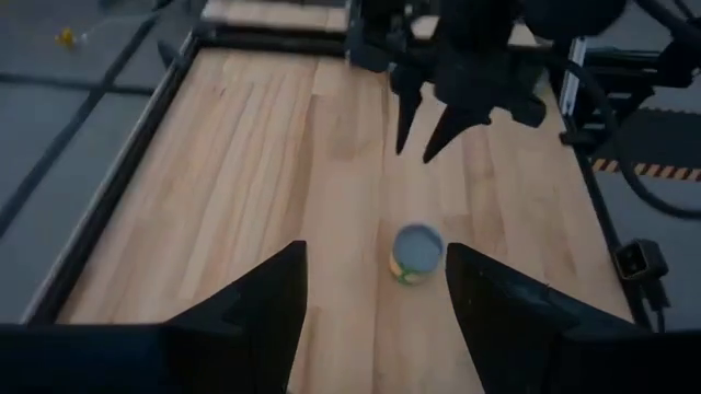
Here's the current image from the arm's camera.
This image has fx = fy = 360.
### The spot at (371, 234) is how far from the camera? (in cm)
It's roughly 50.9 centimetres from the lens.

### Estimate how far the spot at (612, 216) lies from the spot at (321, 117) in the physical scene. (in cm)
50.3 centimetres or so.

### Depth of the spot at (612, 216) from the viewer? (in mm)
Depth: 553 millimetres.

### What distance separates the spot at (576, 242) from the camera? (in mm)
524 millimetres from the camera.

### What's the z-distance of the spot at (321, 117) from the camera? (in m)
The spot at (321, 117) sits about 0.635 metres away.

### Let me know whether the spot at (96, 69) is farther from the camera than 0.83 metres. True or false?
true

